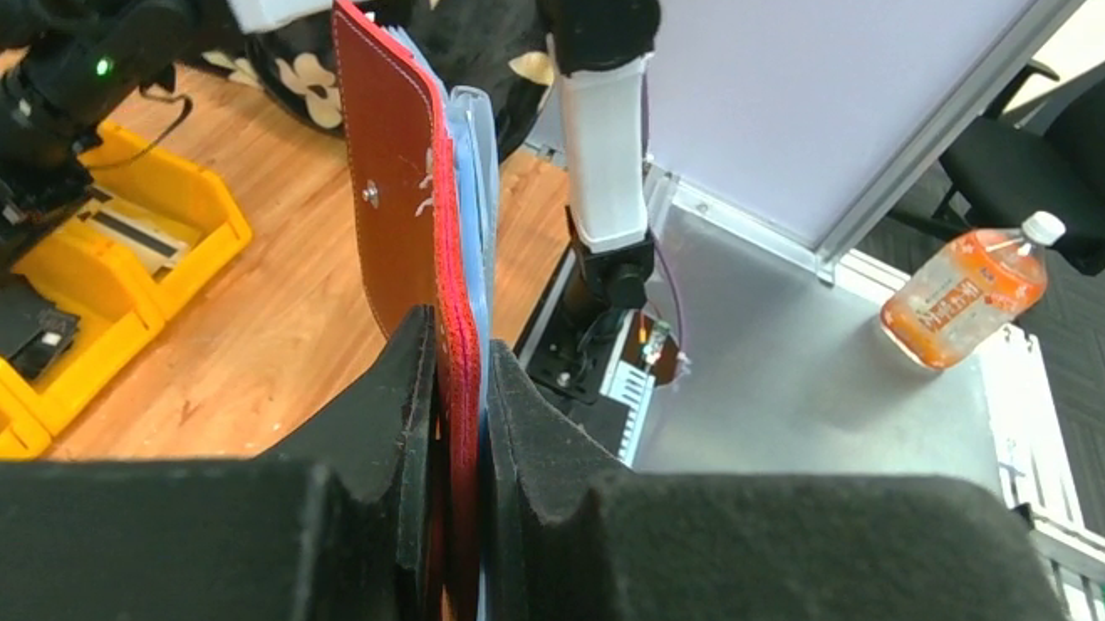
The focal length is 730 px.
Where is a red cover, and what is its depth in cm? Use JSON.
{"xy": [396, 130], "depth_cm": 15.8}
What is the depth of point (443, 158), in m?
0.13
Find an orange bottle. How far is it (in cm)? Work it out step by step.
Position in the image: (978, 284)
Edge pixels: (948, 244), (1007, 321)
Span in the image = √((1007 − 948)² + (321 − 244)²) = 97 px
Physical span ≈ 9.6 cm
Distance from the camera = focal length × physical span / span in the image = 730 × 9.6 / 97 = 72.2 cm
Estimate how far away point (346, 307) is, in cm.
67.5
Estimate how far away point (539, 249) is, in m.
0.79
